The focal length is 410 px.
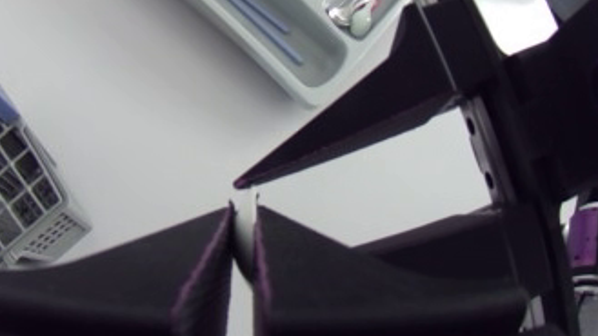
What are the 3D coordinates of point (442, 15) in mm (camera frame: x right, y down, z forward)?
(46, -46, 117)

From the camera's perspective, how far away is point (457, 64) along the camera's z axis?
116 mm

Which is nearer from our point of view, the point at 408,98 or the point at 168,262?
the point at 168,262

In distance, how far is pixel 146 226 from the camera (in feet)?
1.080

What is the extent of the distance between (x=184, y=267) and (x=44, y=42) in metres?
0.382

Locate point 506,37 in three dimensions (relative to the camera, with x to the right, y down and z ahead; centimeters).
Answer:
(32.3, -18.6, 55.2)

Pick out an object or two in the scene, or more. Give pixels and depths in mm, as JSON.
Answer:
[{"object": "grey drawer organizer", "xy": [211, 8], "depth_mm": 351}]

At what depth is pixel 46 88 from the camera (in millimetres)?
328

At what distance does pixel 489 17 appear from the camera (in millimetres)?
554

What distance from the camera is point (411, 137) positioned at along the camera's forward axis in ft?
1.437

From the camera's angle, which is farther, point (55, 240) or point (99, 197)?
point (99, 197)

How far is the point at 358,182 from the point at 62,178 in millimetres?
276

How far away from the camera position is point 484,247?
0.112m

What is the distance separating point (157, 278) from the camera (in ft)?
0.191

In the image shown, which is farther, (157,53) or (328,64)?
(328,64)

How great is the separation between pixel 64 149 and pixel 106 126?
1.75 inches

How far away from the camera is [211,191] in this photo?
1.166 feet
